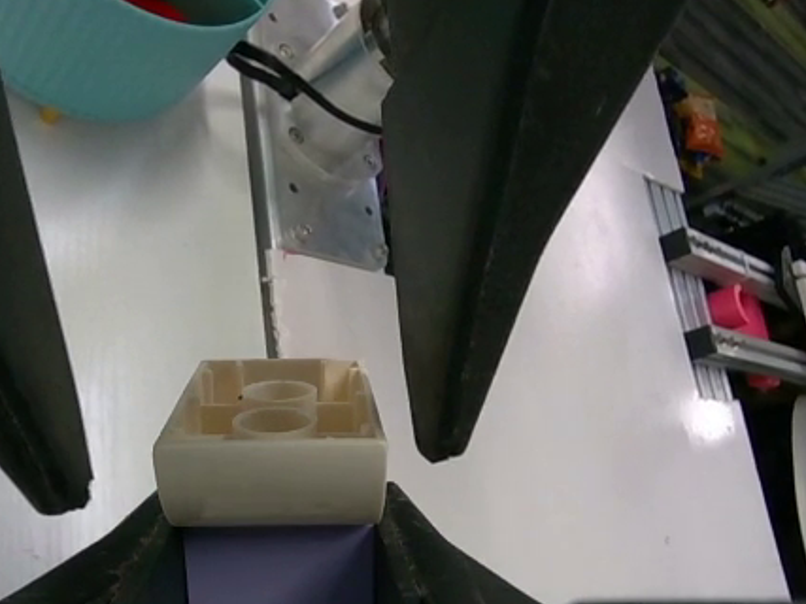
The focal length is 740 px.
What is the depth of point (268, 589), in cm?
12.4
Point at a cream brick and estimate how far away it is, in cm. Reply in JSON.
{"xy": [274, 448], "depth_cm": 10.2}
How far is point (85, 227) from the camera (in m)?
0.349
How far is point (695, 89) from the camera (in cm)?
357.9
